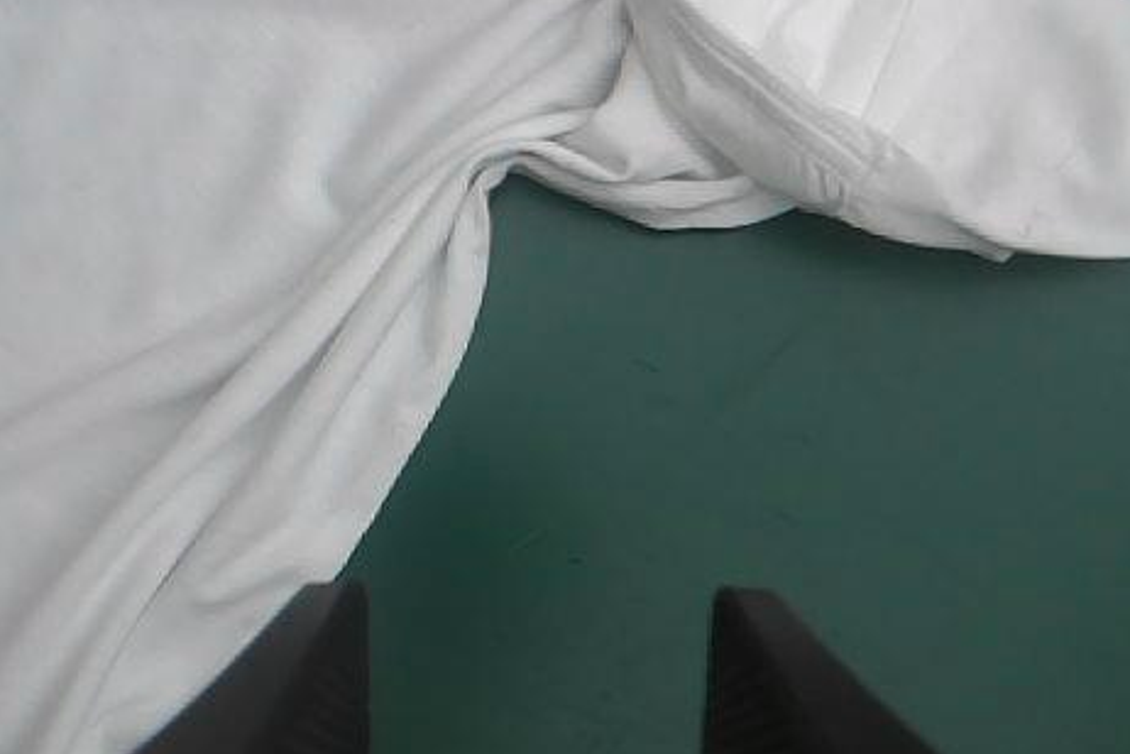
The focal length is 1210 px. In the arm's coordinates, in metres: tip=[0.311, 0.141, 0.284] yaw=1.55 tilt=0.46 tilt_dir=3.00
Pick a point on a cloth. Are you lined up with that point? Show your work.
Cloth: pixel (140, 118)
Spot straight below the gripper: (482, 545)
Gap right in the image ~ -0.092 m
Gap up in the image ~ 0.110 m
Image right, in the arm's axes = (cos(yaw), sin(yaw)) = (cos(1.55), sin(1.55)) = (0.021, 1.000)
Image up, in the arm's axes = (-sin(yaw), cos(yaw)) = (-1.000, 0.021)
Move = gap right * image right + gap up * image up = -0.092 * (0.021, 1.000) + 0.110 * (-1.000, 0.021) = (-0.112, -0.090) m
Target = tip + move = (0.311, 0.141) + (-0.112, -0.090) = (0.199, 0.051) m
Length of the move = sqrt((-0.112)**2 + (-0.090)**2) = 0.144 m
Lined up (within 0.02 m)? 0.144 >= 0.02, so no
